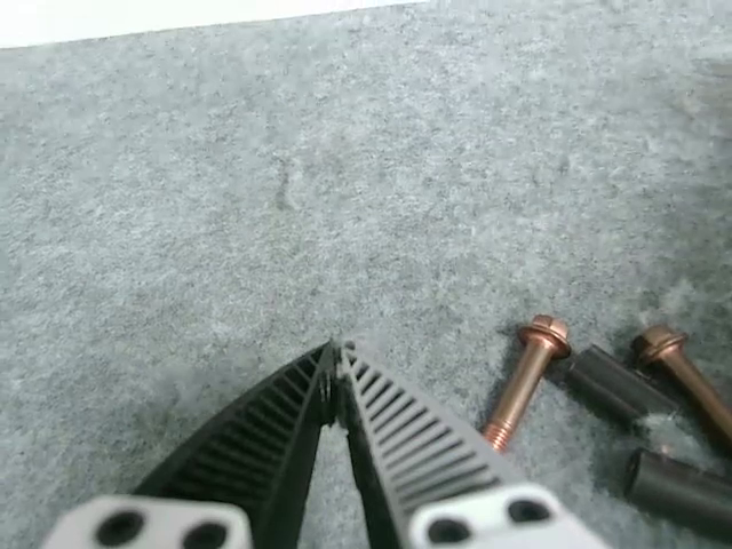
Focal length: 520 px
Find the depth of point (65, 32). I need it in cm. Just the number.
Answer:
43.3
which is nearer, point (504, 519) or point (536, 321)
Answer:
point (504, 519)
In the actual world, point (536, 321) is how far from point (504, 519)? I need it in cm. Just the number.
Answer:
13.1
What's the length of the vector from point (65, 32) to point (372, 184)? I need it in cm. Just the number.
Answer:
33.8
Is point (349, 159) more distant from the camera than 60 centimetres? Write 1 for yes and 0 for no.
Answer:
0
